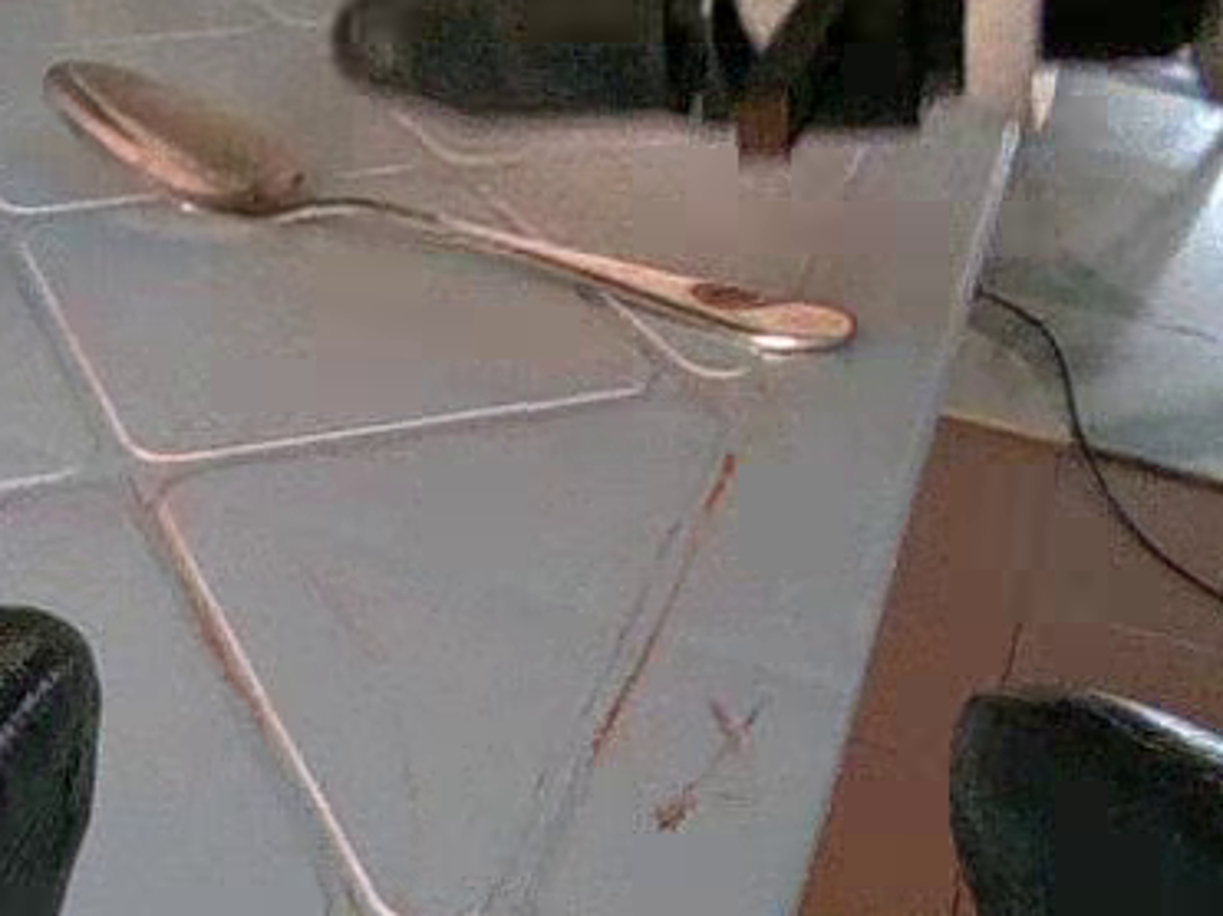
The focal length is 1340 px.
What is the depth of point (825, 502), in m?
0.24
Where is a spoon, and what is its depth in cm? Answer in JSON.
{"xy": [169, 136], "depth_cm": 30.3}
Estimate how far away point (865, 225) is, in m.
0.31
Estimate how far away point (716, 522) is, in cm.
23.2
